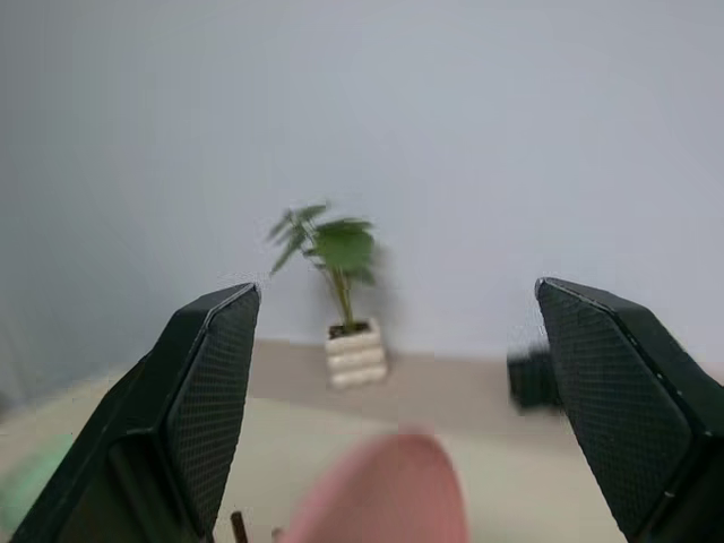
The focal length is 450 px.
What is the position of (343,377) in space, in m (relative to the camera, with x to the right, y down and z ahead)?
(-0.019, 0.156, 0.655)

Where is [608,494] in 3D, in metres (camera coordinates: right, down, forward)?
(0.043, 0.038, 0.075)

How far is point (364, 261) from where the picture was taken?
624mm

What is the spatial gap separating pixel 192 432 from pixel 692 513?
2.79 inches

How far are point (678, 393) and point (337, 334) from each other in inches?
24.71

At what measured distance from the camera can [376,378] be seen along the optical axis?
656 millimetres

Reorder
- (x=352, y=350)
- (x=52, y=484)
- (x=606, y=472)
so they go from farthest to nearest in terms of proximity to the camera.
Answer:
(x=352, y=350)
(x=606, y=472)
(x=52, y=484)

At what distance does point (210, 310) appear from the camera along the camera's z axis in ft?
0.250

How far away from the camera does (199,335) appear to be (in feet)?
0.231

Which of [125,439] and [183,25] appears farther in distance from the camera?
[183,25]

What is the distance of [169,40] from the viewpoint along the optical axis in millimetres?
830

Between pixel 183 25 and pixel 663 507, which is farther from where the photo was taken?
pixel 183 25

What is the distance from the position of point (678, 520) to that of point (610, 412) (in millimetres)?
17

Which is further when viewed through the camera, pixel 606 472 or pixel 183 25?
pixel 183 25

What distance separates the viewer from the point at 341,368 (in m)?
0.654

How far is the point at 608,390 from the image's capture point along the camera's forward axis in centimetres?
7.4

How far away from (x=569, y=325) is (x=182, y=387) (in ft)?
0.233

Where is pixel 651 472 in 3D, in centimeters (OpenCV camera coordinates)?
(4.3, 2.9, 6.5)

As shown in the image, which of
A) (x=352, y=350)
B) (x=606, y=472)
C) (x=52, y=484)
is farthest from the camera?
(x=352, y=350)

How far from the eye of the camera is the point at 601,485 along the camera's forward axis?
0.077m

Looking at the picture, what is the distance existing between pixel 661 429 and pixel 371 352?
597mm

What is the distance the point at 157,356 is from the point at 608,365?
7.2 centimetres

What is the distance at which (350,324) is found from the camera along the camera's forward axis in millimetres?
678
